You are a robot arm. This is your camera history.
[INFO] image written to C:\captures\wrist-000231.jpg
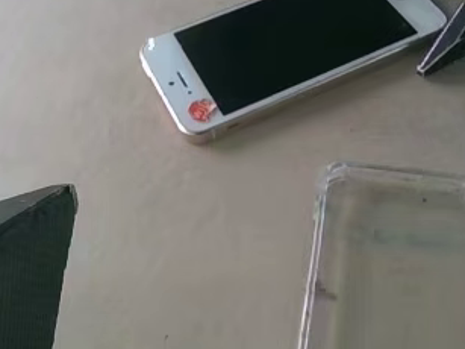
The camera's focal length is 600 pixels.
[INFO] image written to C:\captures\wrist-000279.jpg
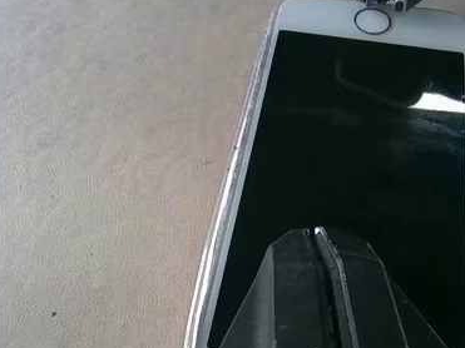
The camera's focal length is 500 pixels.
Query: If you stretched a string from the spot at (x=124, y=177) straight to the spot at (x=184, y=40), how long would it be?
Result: About 0.055 m.
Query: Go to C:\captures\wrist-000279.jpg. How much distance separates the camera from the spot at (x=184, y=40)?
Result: Its depth is about 0.162 m.
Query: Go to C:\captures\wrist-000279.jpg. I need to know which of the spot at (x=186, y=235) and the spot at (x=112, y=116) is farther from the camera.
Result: I think the spot at (x=112, y=116).
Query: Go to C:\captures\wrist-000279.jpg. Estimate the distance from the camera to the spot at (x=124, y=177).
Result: The camera is 0.131 m from the spot at (x=124, y=177).
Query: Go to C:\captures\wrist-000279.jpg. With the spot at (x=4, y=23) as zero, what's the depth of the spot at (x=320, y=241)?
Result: Estimated -0.080 m.
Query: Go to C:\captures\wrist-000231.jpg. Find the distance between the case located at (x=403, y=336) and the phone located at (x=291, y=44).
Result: About 0.125 m, straight-line.
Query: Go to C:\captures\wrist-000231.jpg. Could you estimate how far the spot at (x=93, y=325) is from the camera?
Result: Depth: 0.195 m.
